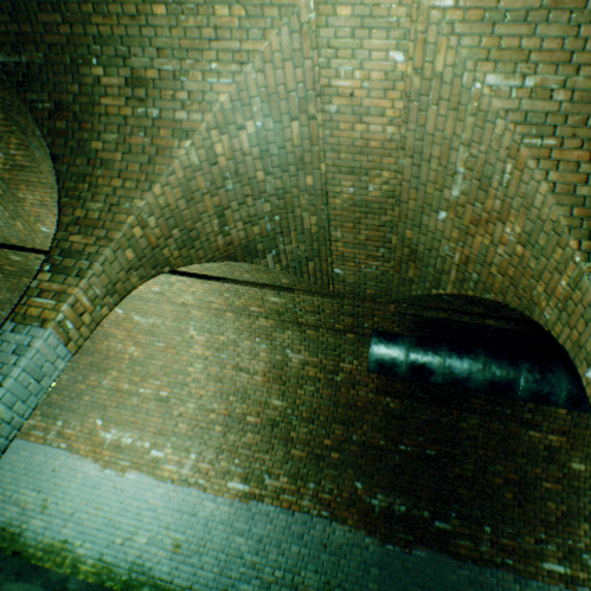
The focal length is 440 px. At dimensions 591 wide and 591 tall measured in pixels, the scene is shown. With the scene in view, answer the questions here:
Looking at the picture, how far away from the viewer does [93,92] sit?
4.58 m

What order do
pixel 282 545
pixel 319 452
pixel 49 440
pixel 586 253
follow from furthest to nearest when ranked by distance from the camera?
pixel 49 440, pixel 319 452, pixel 282 545, pixel 586 253

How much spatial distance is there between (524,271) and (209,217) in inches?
135

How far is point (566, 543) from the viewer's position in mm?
6801

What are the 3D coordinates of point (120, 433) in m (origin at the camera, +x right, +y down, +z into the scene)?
(-3.25, 2.53, 8.71)

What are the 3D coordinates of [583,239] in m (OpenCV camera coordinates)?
(2.37, -0.46, 3.52)

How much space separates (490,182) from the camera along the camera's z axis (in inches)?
161

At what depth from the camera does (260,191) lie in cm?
516

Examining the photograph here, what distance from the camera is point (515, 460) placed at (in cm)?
728

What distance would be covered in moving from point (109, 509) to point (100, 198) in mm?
5789

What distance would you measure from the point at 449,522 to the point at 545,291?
4.76m

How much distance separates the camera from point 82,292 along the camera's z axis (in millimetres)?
4266

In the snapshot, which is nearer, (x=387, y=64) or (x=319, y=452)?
(x=387, y=64)

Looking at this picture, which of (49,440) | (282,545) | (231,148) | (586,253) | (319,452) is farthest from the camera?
(49,440)

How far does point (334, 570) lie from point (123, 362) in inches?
210

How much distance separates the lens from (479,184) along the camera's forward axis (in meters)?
4.21

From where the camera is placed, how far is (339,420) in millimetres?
8006

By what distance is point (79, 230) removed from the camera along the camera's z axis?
4563 mm

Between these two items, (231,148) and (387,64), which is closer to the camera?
(387,64)

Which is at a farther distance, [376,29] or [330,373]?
[330,373]

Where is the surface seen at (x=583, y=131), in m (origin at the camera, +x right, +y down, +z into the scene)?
(2.37, -1.35, 3.45)

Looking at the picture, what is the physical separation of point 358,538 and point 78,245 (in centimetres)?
598

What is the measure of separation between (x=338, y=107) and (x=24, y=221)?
19.2 ft
